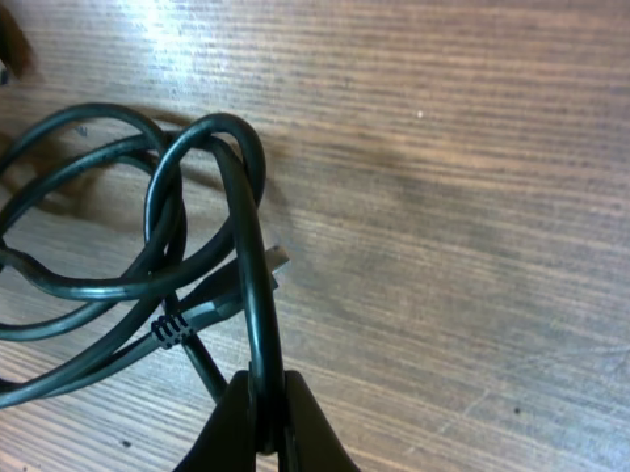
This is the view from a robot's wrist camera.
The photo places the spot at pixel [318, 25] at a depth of 14 centimeters.
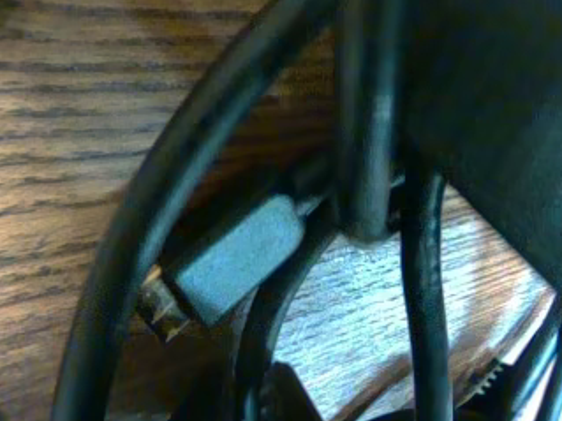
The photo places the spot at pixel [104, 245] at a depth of 7 centimeters.
